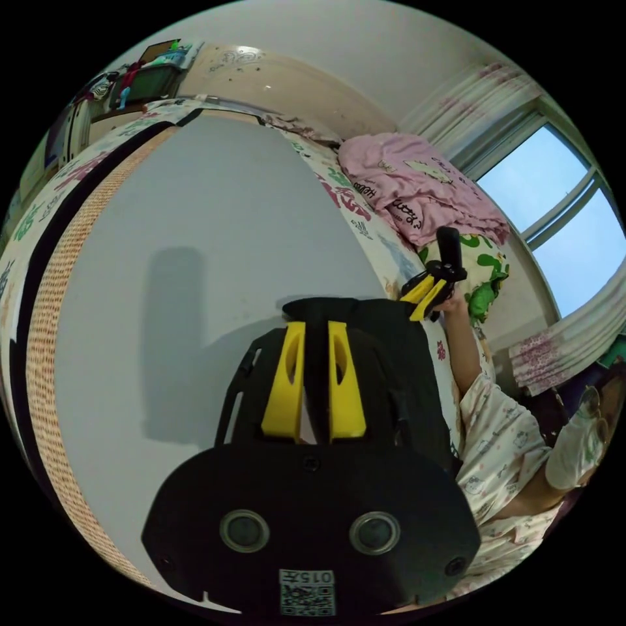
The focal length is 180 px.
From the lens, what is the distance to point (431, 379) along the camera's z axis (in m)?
0.293

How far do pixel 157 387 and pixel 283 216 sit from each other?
1.023ft

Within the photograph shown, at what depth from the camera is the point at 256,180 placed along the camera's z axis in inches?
12.28

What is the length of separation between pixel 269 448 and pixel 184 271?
18.4cm

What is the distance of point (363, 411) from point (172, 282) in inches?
7.52

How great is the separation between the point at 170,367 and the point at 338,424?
0.448 feet

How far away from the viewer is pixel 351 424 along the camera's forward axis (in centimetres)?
6.3

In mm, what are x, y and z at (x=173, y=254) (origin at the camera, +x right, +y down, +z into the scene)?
(-152, -70, 155)

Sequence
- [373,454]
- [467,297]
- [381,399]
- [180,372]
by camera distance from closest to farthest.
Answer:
[373,454]
[381,399]
[180,372]
[467,297]

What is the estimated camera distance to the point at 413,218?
60.3 cm

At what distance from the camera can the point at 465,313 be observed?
386 millimetres

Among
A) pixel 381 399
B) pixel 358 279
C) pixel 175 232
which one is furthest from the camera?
pixel 358 279

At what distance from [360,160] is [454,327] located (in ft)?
2.917

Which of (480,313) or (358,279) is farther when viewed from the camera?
(480,313)

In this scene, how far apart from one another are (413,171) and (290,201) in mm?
723

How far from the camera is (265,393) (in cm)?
7.4

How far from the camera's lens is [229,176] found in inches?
10.82

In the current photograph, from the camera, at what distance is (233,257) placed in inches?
7.73

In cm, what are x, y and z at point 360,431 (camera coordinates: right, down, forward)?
(1.7, 4.2, 6.0)

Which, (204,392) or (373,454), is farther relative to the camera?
(204,392)

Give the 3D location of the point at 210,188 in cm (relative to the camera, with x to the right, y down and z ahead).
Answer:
(-17.9, -22.4, 23.4)

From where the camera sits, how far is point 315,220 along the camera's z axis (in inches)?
13.59

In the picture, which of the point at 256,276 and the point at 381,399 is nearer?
the point at 381,399
